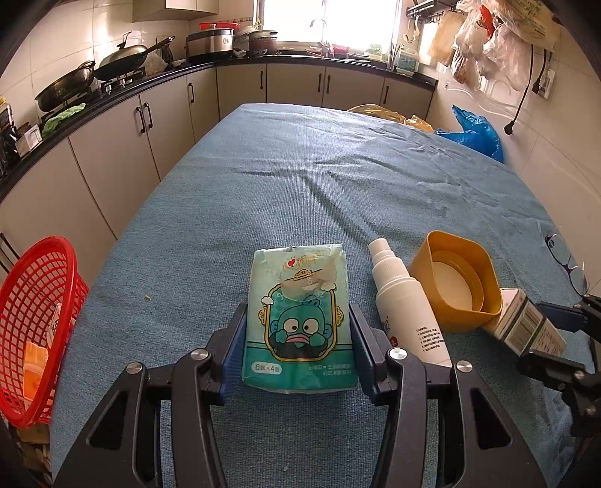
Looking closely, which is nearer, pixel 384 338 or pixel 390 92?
pixel 384 338

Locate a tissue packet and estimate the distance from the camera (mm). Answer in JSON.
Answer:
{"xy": [298, 319], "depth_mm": 101}

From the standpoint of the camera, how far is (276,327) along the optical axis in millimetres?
99

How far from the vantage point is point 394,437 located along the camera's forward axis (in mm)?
41

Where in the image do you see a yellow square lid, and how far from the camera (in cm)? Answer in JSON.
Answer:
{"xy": [456, 282], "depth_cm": 14.1}

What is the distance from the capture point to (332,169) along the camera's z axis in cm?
23.5

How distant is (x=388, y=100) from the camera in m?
1.15

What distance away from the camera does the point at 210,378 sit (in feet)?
0.22

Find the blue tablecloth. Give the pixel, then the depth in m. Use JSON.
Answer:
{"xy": [319, 180], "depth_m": 0.218}

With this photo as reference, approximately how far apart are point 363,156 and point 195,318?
0.840 feet

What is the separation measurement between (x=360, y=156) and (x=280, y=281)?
0.719 feet

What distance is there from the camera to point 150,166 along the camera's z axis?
0.85 metres

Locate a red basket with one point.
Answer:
(33,330)

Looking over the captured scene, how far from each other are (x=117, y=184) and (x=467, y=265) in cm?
103.9

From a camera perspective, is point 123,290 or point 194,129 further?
point 194,129

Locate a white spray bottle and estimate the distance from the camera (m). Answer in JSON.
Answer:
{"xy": [407, 304], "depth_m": 0.109}

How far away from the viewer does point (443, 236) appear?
0.14 metres

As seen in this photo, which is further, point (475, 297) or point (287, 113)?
point (287, 113)

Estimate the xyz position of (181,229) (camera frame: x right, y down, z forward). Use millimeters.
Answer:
(-91, -16, 162)

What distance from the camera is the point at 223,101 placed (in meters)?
1.29

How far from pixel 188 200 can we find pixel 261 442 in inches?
7.46

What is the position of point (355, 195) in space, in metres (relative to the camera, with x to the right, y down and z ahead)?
(0.053, -0.051, 0.208)
